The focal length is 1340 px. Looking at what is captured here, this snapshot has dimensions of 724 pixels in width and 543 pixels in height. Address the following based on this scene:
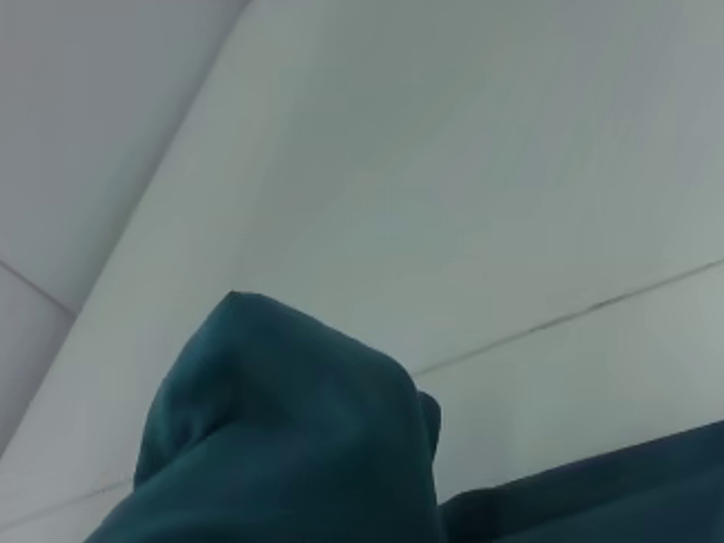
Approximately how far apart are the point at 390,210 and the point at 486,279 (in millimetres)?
139

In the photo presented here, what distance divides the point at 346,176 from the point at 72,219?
1.216ft

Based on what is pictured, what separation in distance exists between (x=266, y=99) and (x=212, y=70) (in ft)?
0.637

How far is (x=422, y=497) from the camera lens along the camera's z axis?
40.4cm

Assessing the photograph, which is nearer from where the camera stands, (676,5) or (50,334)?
(676,5)

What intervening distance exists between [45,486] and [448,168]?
14.10 inches

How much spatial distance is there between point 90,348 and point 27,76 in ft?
0.837

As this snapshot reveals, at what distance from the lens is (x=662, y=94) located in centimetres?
58.0

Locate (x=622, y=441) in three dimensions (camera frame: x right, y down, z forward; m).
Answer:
(0.088, 0.057, 0.453)

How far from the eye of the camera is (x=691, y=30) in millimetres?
597

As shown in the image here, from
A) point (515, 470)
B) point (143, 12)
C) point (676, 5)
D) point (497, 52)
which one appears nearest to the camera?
point (515, 470)

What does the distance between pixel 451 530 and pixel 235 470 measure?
13.2 centimetres

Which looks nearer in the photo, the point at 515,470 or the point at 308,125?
the point at 515,470

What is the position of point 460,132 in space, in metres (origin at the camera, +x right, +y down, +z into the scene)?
(0.052, -0.074, 0.721)

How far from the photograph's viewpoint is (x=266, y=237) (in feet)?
2.783

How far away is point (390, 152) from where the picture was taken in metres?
0.776

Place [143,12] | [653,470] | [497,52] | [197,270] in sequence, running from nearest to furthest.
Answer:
[653,470] → [497,52] → [197,270] → [143,12]

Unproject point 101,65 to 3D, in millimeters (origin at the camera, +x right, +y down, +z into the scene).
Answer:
(-221, -175, 1151)

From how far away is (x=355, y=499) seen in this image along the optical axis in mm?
386

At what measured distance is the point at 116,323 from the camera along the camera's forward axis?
0.976m

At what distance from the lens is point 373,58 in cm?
90.4

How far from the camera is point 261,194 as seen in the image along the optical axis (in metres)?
0.907

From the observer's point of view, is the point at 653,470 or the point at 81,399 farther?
the point at 81,399
